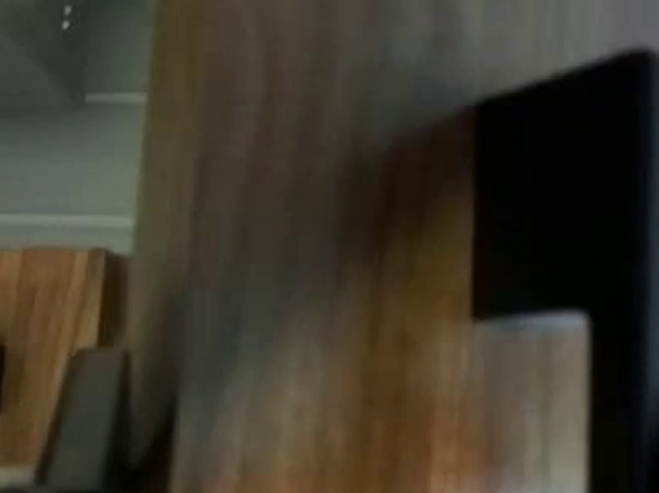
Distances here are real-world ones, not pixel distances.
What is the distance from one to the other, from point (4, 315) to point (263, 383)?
450 mm

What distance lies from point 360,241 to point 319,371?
0.73 inches

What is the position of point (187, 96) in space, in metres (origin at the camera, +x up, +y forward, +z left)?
(0.019, 0.155, 0.018)

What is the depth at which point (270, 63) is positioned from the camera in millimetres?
159

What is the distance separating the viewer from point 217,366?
0.150 metres

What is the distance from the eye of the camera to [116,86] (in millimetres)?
993

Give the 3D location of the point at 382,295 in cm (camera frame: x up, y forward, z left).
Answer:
(-0.7, 16.5, -0.7)

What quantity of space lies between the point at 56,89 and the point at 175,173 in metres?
0.796

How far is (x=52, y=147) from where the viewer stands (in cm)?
99.1

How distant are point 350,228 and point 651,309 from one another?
0.039m

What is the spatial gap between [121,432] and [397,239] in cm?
4.8

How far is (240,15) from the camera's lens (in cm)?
15.7

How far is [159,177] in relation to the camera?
15.7cm

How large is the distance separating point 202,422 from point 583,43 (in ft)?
0.273

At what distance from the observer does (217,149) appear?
0.503 ft

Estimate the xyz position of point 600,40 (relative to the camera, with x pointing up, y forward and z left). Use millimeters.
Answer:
(31, 186, -40)

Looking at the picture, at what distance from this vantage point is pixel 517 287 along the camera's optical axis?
16.6cm

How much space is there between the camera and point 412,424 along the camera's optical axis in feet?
0.541
